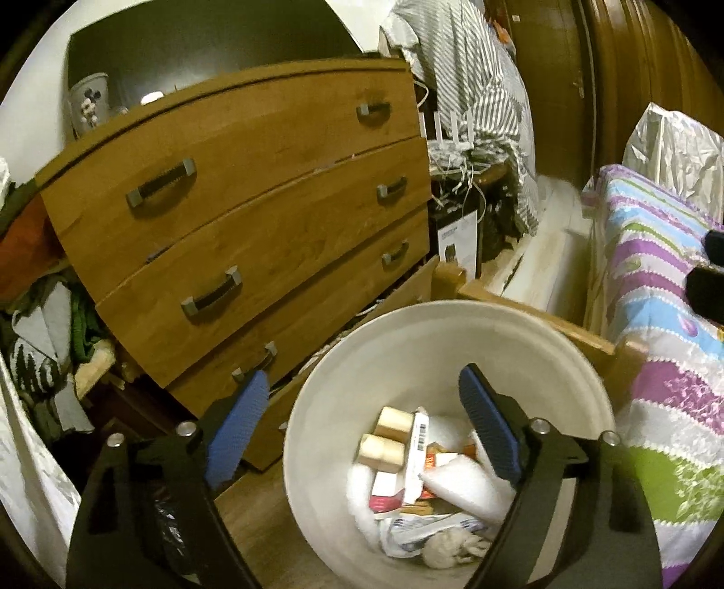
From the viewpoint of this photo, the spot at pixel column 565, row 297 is 917 millimeters away.
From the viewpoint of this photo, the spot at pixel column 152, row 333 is 323 millimeters away.
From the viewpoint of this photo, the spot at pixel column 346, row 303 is 648 millimeters away.
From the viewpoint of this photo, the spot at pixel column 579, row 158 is 1615 millimeters away.
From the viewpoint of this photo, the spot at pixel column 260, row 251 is 428 millimeters away.
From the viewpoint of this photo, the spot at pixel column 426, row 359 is 284 millimeters away.
